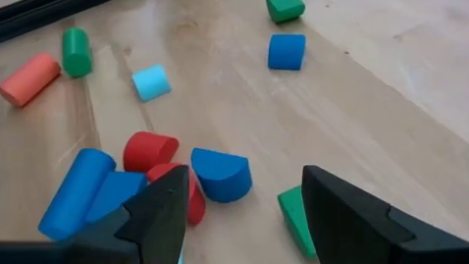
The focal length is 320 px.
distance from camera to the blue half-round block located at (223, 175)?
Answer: Estimated at 7.7 inches.
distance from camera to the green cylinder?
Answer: Estimated at 13.3 inches.
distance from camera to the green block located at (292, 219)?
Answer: Estimated at 7.0 inches.
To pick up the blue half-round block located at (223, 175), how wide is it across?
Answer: Somewhere near 1.4 inches.
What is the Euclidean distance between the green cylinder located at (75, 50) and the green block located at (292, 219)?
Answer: Somewhere around 11.1 inches.
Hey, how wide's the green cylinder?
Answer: Looks like 1.2 inches.
